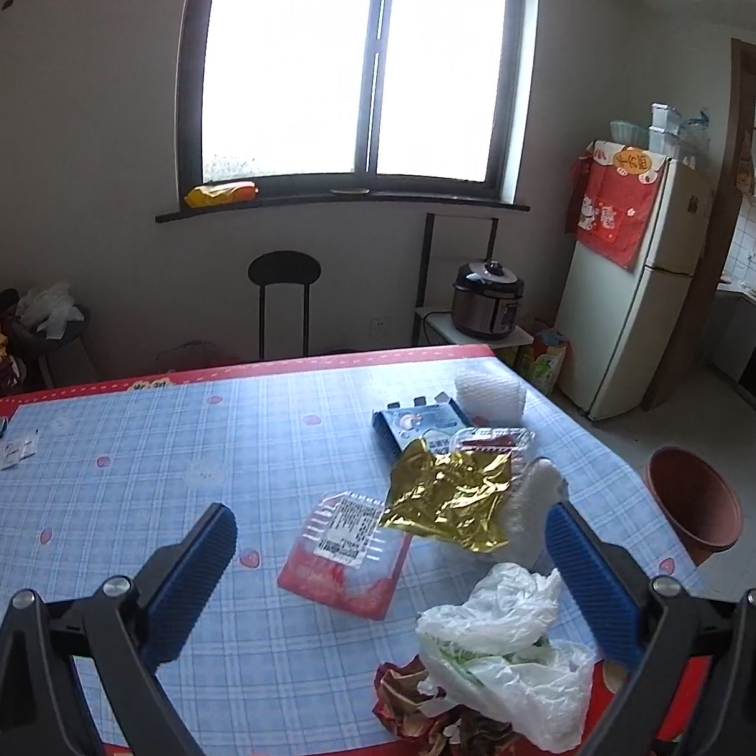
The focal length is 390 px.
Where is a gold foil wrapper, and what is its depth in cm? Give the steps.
Pixel: (448, 496)
Edge pixels: (390, 486), (500, 503)
Span in the image = √((500 − 390)² + (503 − 486)²) = 111 px
True span ≈ 12.2 cm
Distance from the camera = focal length × true span ÷ span in the image = 390 × 12.2 ÷ 111 = 42.9 cm
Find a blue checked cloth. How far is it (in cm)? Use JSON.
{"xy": [272, 671], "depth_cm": 29.6}
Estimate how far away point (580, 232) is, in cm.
159.6
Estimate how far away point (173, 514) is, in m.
0.426
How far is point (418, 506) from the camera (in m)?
0.409
